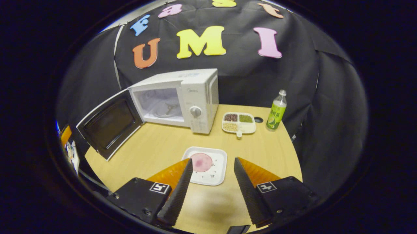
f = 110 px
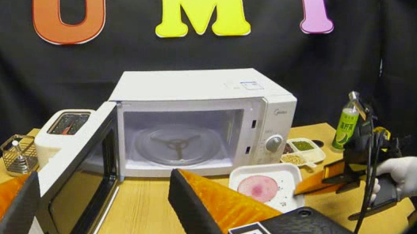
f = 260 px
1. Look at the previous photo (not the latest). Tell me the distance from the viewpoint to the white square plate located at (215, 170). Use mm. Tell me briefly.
293 mm from the camera.
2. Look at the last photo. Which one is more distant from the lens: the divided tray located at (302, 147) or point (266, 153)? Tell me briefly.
The divided tray located at (302, 147) sits farther back.
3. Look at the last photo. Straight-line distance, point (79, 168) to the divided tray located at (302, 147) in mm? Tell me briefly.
Close to 642 mm.
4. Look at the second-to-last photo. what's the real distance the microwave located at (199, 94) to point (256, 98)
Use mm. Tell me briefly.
Close to 550 mm.
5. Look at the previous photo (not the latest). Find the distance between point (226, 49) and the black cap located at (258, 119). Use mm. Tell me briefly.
~562 mm
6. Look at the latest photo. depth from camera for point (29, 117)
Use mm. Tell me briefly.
It's roughly 736 mm from the lens.
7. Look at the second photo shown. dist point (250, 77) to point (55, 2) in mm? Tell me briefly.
They're about 661 mm apart.
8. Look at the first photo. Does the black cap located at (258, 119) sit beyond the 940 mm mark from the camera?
no
